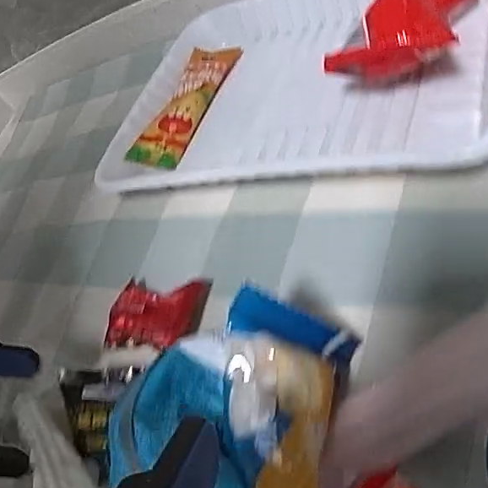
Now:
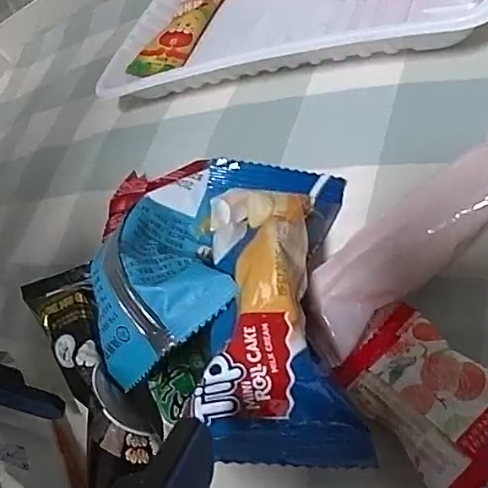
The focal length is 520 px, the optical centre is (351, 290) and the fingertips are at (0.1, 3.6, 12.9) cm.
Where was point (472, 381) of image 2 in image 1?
out of view
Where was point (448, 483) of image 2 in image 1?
out of view
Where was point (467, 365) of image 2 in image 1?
out of view
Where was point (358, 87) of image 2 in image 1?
[356, 207]
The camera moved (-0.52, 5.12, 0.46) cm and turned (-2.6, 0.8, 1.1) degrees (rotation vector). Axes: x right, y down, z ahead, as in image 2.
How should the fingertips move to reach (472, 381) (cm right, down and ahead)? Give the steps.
In image 1: out of view, so can't triangulate
Depth by eye ~ 15.1 cm
Right of the camera = (x - centre x) * depth / focal length = (472 - 351) * 15.1 / 520 = 3.5 cm
Down from the camera = (y - centre y) * depth / focal length = (381 - 290) * 15.1 / 520 = 2.6 cm
From the fingertips = (right, down, depth) - fingertips = (3.5, 2.6, 15.1) - (0.1, 3.6, 12.9) = (3.4, -1.0, 2.2) cm
Between the fingers? no
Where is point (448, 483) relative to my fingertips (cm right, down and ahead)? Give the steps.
In image 1: out of view, so can't triangulate
Depth by eye ~ 14.3 cm
Right of the camera ~ 2.9 cm
Down from the camera ~ 5.6 cm
From the fingertips = (right, down, depth) - fingertips = (2.9, 5.6, 14.3) - (0.1, 3.6, 12.9) = (2.8, 2.0, 1.4) cm
Between the fingers? no
